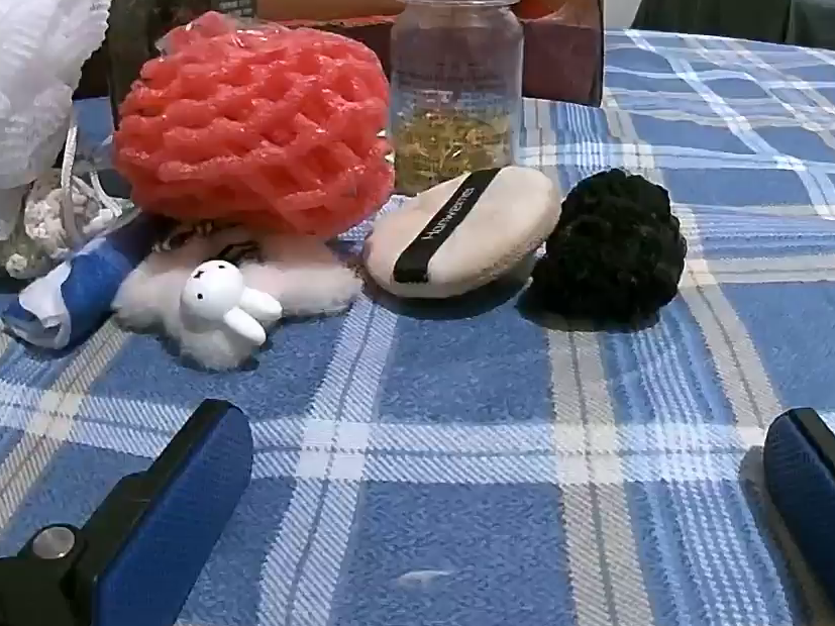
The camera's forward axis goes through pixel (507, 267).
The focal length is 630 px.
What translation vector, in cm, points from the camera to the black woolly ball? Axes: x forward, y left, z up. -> (13.9, -2.4, -0.5)
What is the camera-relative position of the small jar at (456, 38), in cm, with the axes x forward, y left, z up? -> (18.2, 1.4, 5.9)
